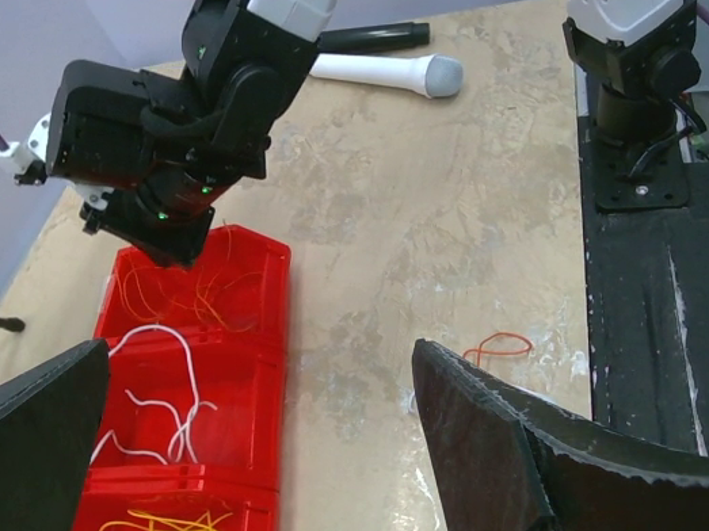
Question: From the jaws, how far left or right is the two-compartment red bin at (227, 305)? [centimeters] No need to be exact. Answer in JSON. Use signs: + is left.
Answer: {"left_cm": 6}

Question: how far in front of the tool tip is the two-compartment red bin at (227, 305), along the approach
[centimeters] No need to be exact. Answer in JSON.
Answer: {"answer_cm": 27}

